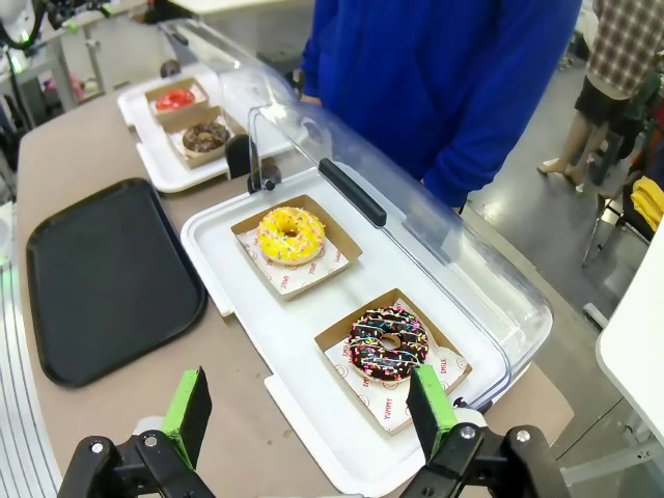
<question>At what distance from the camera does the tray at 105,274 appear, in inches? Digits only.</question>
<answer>19.5</answer>
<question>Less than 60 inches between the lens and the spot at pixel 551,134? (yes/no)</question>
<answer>No.</answer>
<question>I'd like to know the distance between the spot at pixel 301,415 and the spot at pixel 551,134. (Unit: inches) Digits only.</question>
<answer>121.5</answer>
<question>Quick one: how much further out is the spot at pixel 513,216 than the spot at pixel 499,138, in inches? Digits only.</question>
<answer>55.7</answer>
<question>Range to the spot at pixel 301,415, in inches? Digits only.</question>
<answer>14.8</answer>
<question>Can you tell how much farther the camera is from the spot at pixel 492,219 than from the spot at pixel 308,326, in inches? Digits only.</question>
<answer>56.1</answer>
